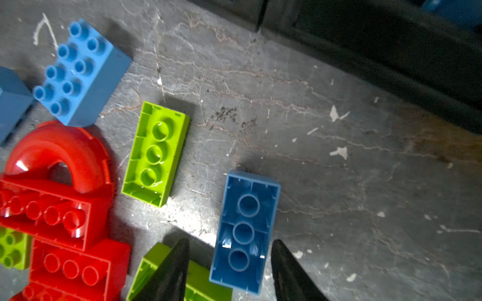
- If you slide a sheet of paper down over the printed photo from its top edge, which of the studs-up blue brick at x=84, y=75 or the lime brick at x=163, y=123 gets hidden first? Answer in JSON.
- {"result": "the studs-up blue brick"}
- Scanning the image like a line of Arabic text, which would you come to first, the lime brick at x=163, y=123 or the studs-up blue brick at x=84, y=75? Answer in JSON.
- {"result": "the lime brick"}
- Putting the studs-up blue brick at x=84, y=75 and the lime brick at x=163, y=123 in a lunchbox without changing their sideways order in the image, on which side does the studs-up blue brick at x=84, y=75 end up: right or left? Answer in JSON.
- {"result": "left"}
- Scanning the photo bottom row first and moving up, which gets encountered earlier, the studs-up blue brick at x=84, y=75 or the lime brick at x=163, y=123? Answer in JSON.
- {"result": "the lime brick"}
